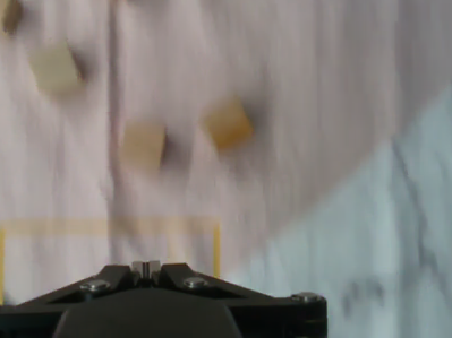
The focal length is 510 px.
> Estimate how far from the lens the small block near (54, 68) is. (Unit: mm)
Approx. 372 mm
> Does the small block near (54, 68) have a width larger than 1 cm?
Yes
